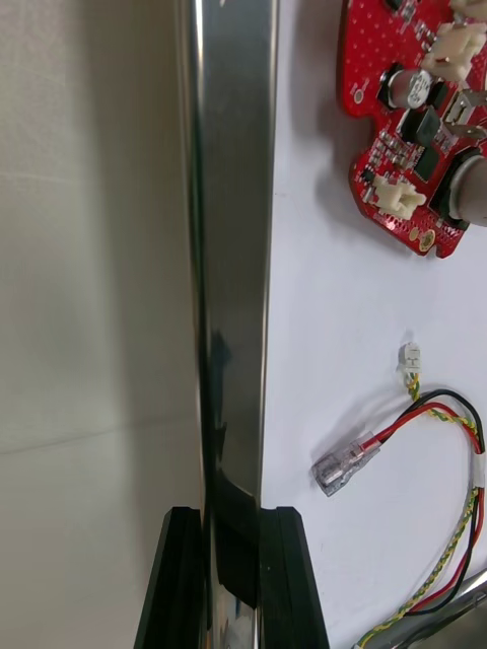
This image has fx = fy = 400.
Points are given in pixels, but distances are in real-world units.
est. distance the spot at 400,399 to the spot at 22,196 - 167 mm
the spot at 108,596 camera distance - 157 mm
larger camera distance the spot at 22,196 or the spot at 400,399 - the spot at 400,399
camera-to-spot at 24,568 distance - 136 mm
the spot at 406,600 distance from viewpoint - 265 mm
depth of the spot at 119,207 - 102 mm
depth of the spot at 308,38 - 108 mm
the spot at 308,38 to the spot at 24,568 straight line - 189 mm
